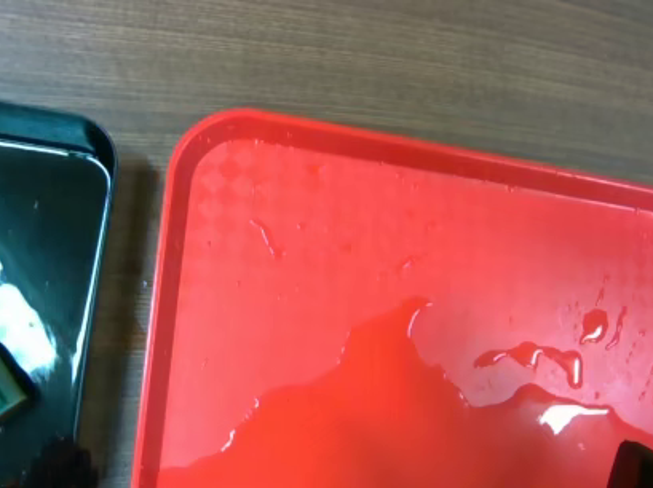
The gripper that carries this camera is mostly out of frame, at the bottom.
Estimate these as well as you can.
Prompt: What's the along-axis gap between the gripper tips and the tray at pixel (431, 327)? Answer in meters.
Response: Ignoring sideways offset, the tray at pixel (431, 327) is ahead of the fingertips along the gripper's pointing direction by 0.231 meters.

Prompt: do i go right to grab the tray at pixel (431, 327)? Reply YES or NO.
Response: YES

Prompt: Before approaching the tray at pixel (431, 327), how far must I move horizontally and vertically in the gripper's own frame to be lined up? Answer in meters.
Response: To center the tray at pixel (431, 327) on the tool axis, the gripper moves 0.053 meters to the right and 0.104 meters down.

